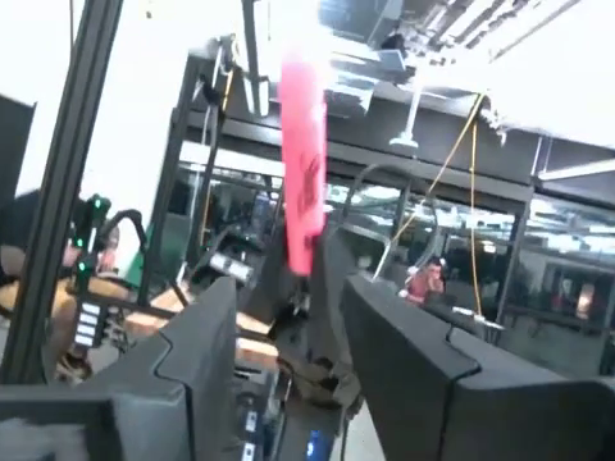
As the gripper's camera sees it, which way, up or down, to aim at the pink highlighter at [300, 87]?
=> up
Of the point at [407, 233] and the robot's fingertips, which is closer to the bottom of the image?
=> the robot's fingertips
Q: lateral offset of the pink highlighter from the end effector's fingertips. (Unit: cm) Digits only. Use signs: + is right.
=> 0.4
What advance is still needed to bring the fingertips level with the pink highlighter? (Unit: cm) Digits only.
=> 6.4
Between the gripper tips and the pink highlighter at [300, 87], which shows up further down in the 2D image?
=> the gripper tips
